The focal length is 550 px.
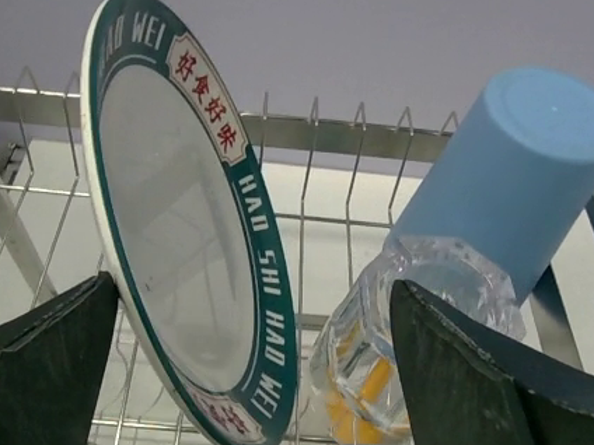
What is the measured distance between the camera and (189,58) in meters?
0.273

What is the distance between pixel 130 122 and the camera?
21.8cm

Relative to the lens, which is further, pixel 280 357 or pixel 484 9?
pixel 484 9

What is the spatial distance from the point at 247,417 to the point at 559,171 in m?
0.164

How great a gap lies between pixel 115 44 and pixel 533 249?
0.202m

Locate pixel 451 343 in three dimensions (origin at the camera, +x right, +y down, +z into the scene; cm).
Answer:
(2.8, 2.2, 10.0)

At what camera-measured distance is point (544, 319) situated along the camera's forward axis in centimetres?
31.4

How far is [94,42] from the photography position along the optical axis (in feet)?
0.559

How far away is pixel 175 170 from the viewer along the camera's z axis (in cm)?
25.8

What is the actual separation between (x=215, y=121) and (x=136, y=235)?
11.2 cm

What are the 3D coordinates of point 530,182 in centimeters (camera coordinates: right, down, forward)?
(9.6, -1.6, 23.0)

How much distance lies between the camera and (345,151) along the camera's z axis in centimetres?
37.3

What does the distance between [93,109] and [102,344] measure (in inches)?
2.69

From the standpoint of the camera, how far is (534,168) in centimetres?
22.5

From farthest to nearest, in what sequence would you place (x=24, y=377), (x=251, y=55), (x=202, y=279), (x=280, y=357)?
(x=251, y=55)
(x=280, y=357)
(x=202, y=279)
(x=24, y=377)

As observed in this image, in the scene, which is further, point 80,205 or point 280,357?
point 80,205

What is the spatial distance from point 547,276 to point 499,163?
11.3 centimetres

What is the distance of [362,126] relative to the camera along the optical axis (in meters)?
0.359

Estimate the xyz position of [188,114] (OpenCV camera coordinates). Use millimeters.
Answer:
(-56, -56, 279)

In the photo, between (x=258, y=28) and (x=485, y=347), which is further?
(x=258, y=28)

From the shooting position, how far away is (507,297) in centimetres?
22.5

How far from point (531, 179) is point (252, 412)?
154 millimetres

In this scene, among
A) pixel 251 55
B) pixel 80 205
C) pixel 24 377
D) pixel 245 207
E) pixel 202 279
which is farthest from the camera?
pixel 80 205
